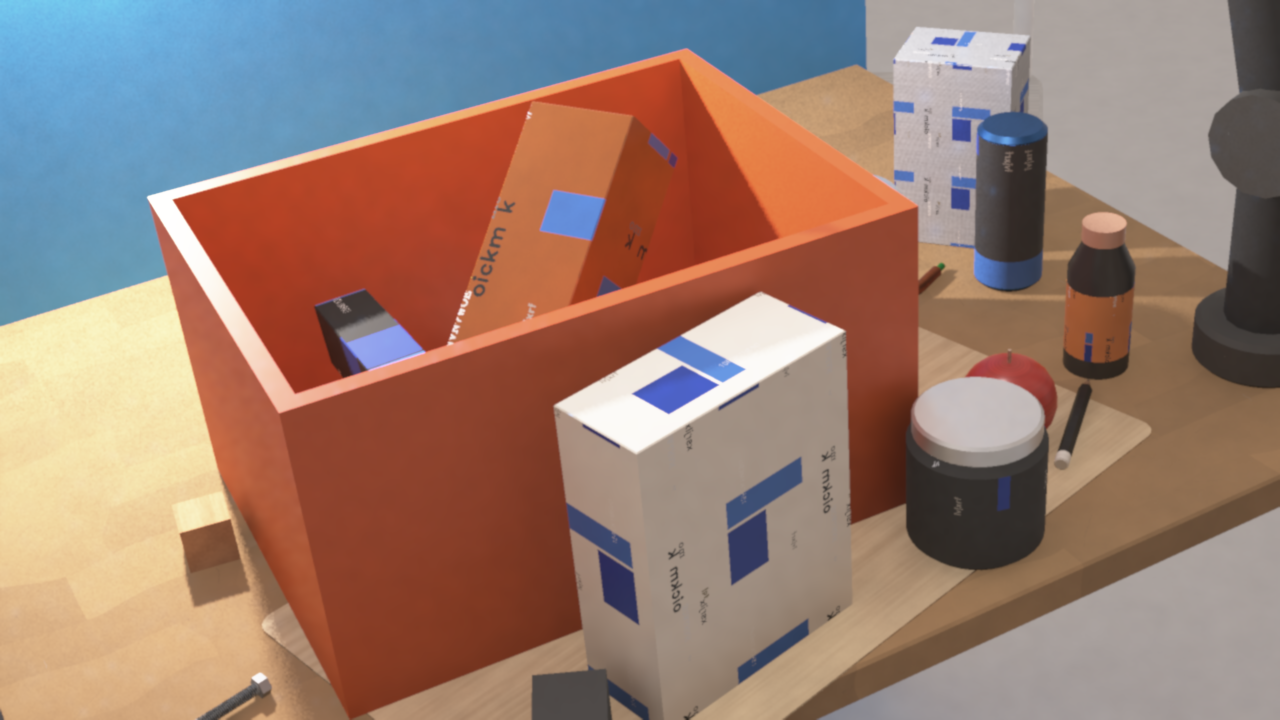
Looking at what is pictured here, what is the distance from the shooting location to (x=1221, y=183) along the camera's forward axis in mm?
3260

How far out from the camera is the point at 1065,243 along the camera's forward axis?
146.9cm

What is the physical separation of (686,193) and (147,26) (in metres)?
0.46

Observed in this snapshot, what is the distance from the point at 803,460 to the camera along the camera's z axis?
102.1 cm

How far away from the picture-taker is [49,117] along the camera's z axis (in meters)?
1.44

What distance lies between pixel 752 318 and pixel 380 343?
9.41 inches

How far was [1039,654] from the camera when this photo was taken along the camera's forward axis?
2258 millimetres

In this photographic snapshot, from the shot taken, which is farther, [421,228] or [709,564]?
[421,228]

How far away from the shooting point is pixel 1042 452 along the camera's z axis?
109.9 centimetres

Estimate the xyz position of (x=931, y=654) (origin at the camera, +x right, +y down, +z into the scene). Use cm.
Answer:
(17.8, 17.9, 109.3)

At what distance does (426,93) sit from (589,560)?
2.292 ft

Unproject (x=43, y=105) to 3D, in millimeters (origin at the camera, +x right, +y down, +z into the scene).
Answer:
(-477, -203, 1433)

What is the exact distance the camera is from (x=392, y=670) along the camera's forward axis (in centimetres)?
105.8

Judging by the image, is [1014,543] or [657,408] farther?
[1014,543]

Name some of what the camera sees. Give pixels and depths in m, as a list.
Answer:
- cube (206,532): 1.184 m
- box (710,505): 0.977 m

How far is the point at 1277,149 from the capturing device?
3.865ft

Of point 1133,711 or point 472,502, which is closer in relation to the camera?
point 472,502

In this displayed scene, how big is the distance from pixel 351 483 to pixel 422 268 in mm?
324
